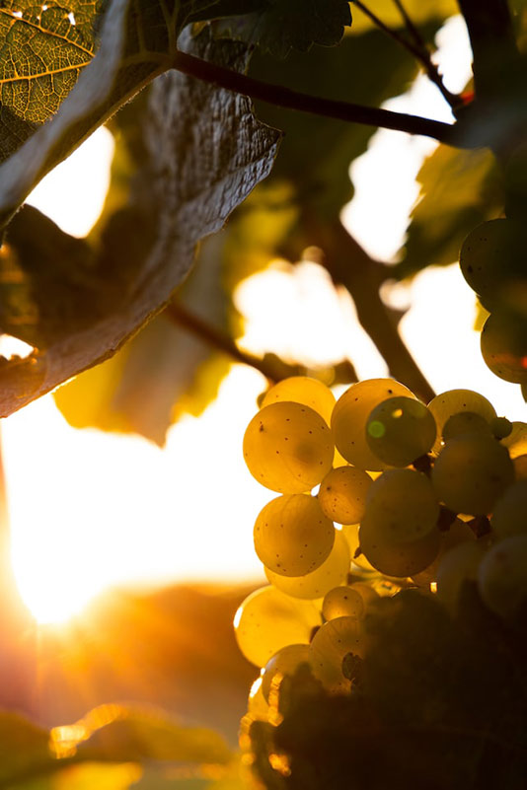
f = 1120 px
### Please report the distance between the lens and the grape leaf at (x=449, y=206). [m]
0.27 meters.

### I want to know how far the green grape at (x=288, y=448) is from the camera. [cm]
17 centimeters.

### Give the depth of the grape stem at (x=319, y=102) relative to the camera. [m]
0.16 meters.

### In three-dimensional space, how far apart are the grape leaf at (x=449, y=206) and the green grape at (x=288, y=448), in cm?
12 centimeters.

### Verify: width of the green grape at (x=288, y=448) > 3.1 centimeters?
No.

